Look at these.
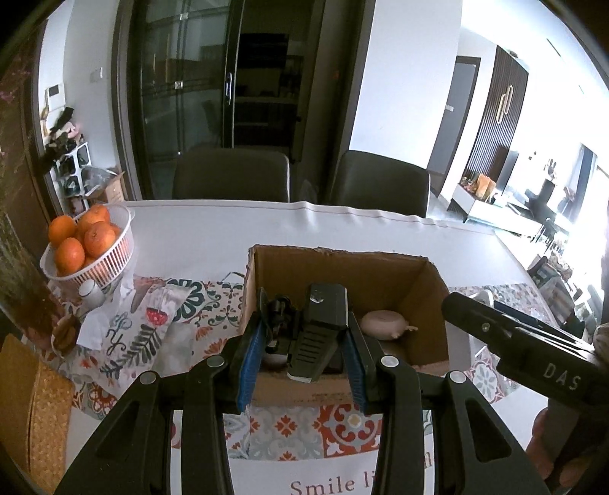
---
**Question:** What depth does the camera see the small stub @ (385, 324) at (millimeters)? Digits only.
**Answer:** 312

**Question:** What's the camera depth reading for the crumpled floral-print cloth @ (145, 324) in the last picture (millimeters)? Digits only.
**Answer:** 267

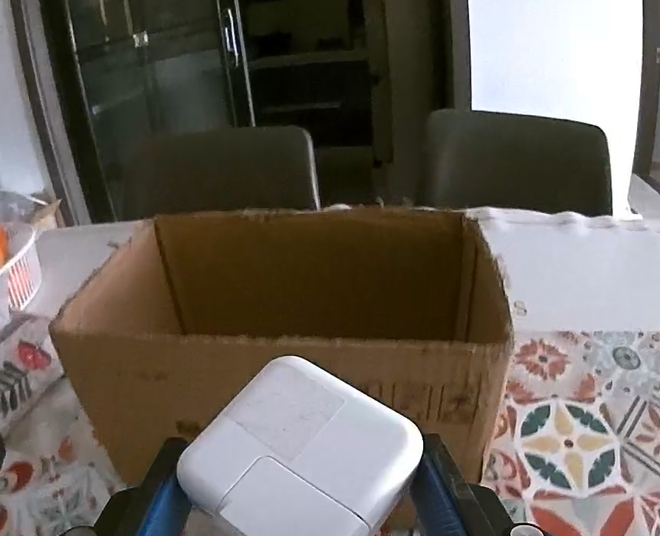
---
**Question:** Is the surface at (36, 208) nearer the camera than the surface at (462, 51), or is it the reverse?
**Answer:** surface at (462, 51)

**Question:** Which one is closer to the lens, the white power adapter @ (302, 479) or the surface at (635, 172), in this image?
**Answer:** white power adapter @ (302, 479)

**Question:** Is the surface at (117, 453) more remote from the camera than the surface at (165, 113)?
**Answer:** Nope.

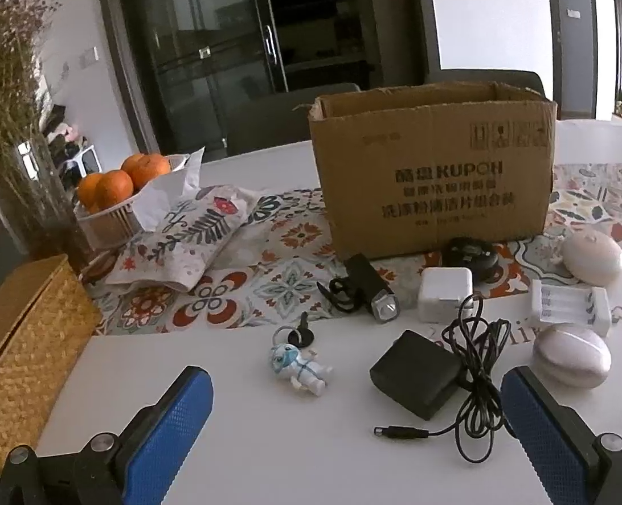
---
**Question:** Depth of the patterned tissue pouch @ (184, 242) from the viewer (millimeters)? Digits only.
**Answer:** 386

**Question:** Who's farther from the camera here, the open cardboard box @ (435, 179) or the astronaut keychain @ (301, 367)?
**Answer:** open cardboard box

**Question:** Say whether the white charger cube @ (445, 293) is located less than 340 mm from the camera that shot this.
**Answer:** Yep.

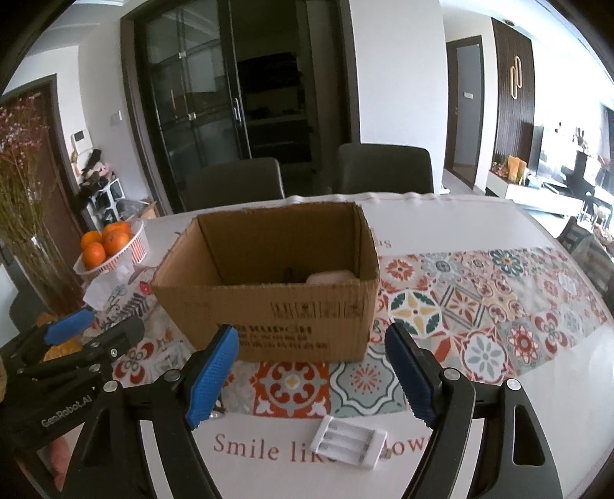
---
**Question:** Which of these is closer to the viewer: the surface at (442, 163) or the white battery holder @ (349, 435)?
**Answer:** white battery holder @ (349, 435)

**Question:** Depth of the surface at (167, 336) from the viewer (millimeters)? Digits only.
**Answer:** 336

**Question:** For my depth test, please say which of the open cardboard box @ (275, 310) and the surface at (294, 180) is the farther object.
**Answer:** surface at (294, 180)

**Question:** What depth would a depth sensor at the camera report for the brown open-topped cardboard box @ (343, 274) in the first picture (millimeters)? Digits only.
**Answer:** 294

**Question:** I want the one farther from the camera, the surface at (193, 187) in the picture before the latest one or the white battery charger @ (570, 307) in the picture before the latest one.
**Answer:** surface at (193, 187) in the picture before the latest one

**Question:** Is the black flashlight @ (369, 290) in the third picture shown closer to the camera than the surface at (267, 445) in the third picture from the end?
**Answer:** Nope.

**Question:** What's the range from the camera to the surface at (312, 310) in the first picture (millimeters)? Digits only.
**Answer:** 101

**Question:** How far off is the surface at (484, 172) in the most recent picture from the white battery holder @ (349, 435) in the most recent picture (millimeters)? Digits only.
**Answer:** 3066

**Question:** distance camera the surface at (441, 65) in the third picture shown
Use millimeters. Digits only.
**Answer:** 1347

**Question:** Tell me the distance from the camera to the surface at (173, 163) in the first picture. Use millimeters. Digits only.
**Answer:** 1389

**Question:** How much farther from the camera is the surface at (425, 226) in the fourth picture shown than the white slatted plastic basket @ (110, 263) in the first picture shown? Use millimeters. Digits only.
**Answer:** 174

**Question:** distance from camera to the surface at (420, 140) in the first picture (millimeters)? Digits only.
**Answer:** 1270

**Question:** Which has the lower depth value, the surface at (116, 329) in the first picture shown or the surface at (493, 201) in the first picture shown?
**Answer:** surface at (116, 329) in the first picture shown

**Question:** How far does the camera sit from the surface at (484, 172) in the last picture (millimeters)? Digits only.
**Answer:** 2104

